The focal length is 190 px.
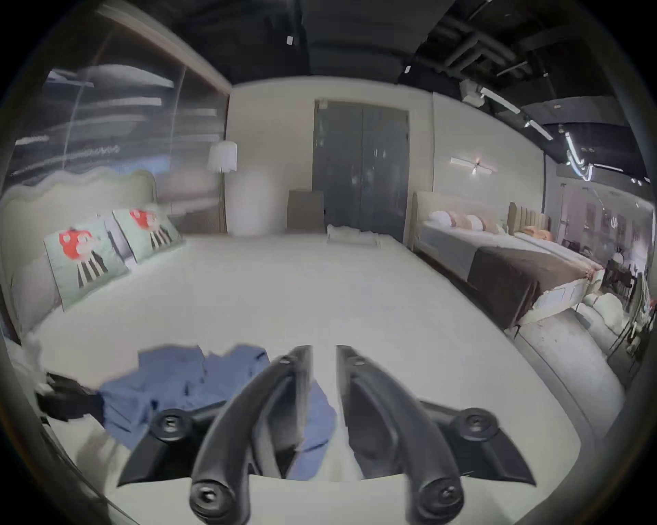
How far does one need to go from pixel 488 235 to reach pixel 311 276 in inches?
102.80

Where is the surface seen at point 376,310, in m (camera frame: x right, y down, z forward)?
(0.124, 0.119, 0.482)

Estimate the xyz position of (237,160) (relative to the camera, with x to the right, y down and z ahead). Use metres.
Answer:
(-1.353, -1.533, 2.438)

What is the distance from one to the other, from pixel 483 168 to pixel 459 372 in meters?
3.874

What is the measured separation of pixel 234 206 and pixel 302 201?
1.383m

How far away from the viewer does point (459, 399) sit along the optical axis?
22.0 centimetres

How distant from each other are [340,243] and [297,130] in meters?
2.266

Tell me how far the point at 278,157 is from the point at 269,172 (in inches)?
10.13

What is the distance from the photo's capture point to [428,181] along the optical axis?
2.636 metres

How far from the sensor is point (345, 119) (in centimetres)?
232.5

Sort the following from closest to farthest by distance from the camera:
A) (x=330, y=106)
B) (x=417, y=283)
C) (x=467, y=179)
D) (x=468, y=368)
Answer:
(x=468, y=368) → (x=417, y=283) → (x=330, y=106) → (x=467, y=179)

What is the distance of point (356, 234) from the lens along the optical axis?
122.8 cm

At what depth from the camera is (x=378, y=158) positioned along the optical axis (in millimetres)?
2537

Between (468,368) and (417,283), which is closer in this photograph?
(468,368)

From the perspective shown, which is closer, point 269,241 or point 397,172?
point 269,241

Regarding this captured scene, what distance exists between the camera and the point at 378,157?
2528 millimetres

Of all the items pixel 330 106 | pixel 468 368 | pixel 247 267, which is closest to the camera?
pixel 468 368

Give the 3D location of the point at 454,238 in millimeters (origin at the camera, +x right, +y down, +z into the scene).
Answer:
(1335, -265, 1778)

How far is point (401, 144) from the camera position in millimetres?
2454

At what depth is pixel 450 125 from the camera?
7.467 ft

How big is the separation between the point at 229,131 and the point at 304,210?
1993 millimetres

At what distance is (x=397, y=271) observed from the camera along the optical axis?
2.397 feet
